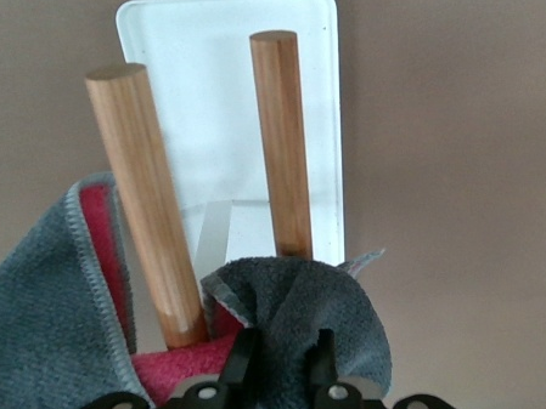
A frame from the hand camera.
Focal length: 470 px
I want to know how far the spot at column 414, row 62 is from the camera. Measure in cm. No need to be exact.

24 cm

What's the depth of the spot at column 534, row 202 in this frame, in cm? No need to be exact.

29 cm

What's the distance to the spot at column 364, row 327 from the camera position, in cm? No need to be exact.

16 cm

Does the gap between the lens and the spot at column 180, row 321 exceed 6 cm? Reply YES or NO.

YES

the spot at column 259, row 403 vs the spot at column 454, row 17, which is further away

The spot at column 454, row 17

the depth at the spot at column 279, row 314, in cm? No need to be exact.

15 cm

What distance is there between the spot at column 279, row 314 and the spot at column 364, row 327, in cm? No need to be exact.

3 cm

